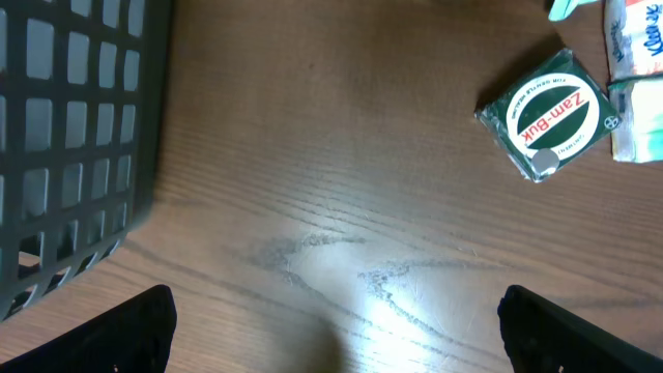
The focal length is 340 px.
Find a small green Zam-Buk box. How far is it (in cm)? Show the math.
Position in the image: (553, 115)
Opposite edges: (522, 80), (577, 156)
Apparent span = √((577 − 522)² + (156 − 80)²) = 94 px
Physical span ≈ 6.1 cm
Depth = focal length × physical span / apparent span = 340 × 6.1 / 94 = 22.1 cm
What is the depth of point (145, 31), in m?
0.234
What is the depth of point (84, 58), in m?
0.184
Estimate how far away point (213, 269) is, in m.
0.306
